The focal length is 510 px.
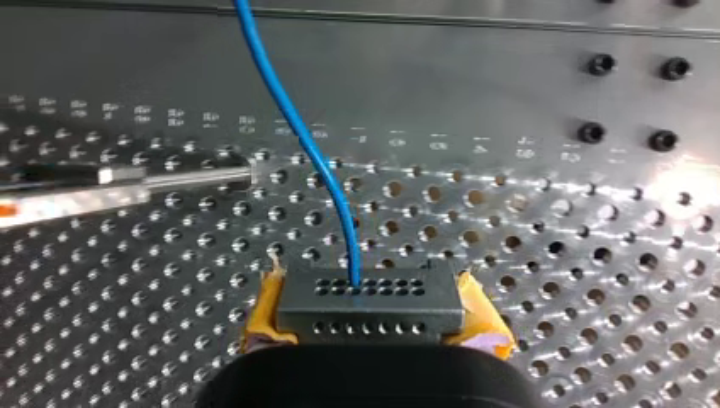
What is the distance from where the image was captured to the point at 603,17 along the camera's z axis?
224 mm

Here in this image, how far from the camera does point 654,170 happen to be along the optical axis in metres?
0.230

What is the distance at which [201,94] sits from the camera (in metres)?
0.269

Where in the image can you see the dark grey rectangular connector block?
(371, 296)

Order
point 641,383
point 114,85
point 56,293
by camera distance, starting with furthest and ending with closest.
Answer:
point 56,293 → point 114,85 → point 641,383

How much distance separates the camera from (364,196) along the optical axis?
0.259 metres

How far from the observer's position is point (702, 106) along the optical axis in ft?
0.727

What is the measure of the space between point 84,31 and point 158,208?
0.102 m

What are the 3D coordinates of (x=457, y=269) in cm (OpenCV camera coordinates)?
(4.8, 2.5, 25.5)

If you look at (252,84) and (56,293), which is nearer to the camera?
(252,84)

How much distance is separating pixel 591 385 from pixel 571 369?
0.039 ft

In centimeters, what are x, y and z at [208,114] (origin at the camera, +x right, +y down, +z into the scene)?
(-8.1, -5.4, 27.0)

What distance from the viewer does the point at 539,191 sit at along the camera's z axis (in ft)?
0.791

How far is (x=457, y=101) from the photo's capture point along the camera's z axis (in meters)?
0.243

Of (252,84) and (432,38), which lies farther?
(252,84)

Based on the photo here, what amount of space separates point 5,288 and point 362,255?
0.226 meters

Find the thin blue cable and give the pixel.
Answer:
(304, 138)

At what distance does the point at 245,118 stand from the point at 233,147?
17 mm

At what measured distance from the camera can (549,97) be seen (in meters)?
0.234
